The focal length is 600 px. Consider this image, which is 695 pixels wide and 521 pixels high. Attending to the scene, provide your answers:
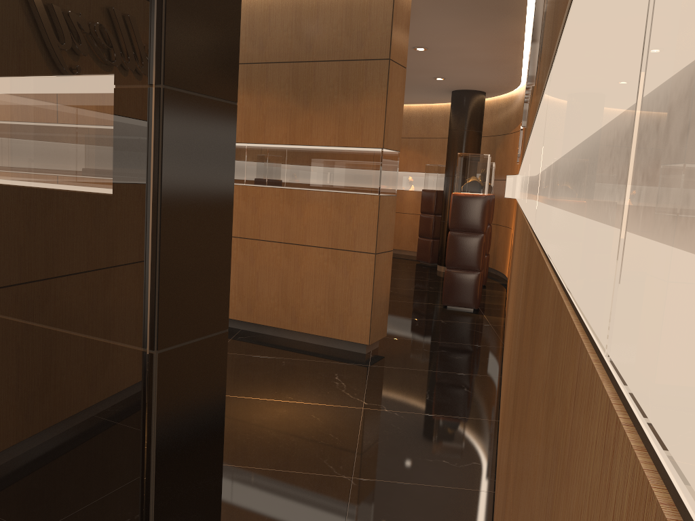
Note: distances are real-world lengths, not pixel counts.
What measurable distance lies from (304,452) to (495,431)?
1302 millimetres

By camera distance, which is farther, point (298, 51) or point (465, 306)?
point (465, 306)

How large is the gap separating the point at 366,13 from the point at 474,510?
4031mm

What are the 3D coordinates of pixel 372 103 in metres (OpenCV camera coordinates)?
(0.22, -1.36, 5.19)

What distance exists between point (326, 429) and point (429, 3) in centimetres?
421

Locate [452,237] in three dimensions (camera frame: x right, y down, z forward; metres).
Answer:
(1.34, -0.29, 7.70)

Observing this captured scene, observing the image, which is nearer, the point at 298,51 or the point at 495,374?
the point at 495,374

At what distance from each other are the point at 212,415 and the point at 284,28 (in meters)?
4.17

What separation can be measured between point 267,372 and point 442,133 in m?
9.15

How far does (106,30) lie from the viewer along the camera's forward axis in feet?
5.52

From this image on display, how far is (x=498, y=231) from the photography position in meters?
11.2

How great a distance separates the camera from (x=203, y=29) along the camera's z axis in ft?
6.76

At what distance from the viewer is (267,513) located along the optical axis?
2792 millimetres

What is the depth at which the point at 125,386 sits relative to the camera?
1.93 metres

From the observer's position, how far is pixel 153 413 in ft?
6.78

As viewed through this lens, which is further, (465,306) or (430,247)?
(430,247)

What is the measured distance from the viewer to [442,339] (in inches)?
244

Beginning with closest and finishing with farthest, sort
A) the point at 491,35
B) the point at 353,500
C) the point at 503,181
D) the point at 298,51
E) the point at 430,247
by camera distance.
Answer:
the point at 353,500
the point at 298,51
the point at 491,35
the point at 503,181
the point at 430,247

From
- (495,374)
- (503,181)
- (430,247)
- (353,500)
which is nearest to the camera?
(353,500)

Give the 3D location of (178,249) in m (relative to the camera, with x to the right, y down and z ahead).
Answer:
(-0.58, -0.04, 2.07)

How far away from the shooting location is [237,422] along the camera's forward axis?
3.79m

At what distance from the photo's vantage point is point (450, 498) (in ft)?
9.95

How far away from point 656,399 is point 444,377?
16.0ft
